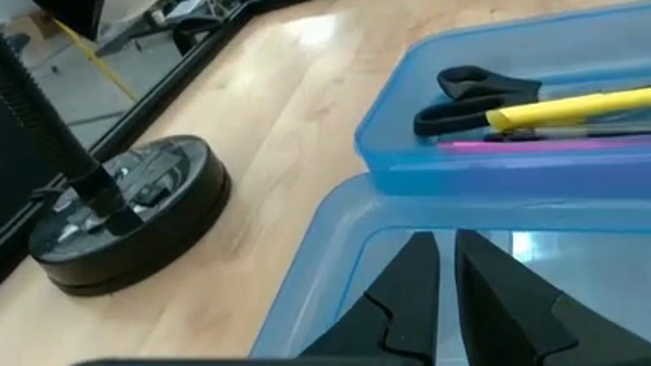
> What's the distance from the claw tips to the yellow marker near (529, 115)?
20.2 cm away.
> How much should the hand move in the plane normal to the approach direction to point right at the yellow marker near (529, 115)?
Move the gripper 6.9 cm to the right and 2.0 cm down.
